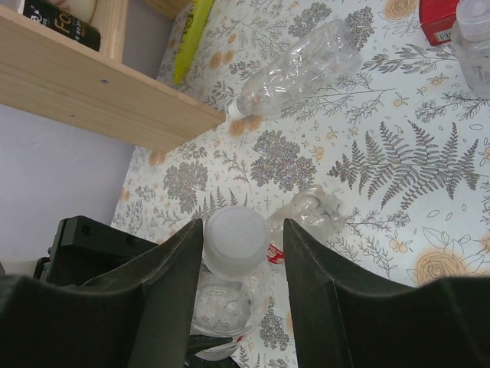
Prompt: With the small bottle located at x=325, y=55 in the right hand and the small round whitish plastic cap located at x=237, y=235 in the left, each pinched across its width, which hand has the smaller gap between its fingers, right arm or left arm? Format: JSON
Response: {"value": "left arm"}

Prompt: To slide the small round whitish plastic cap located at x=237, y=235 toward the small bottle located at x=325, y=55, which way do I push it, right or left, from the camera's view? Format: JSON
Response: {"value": "right"}

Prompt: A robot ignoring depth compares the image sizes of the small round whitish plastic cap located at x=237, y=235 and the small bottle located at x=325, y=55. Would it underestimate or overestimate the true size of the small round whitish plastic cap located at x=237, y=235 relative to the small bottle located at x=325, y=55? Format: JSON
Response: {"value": "overestimate"}

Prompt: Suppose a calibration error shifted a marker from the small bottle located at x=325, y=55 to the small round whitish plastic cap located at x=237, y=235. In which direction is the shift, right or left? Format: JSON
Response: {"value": "left"}

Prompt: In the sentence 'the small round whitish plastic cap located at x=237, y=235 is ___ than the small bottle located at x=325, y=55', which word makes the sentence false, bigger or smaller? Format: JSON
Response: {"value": "bigger"}

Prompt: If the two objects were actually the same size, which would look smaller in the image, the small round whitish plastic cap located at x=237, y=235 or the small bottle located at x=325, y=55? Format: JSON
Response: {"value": "the small bottle"}

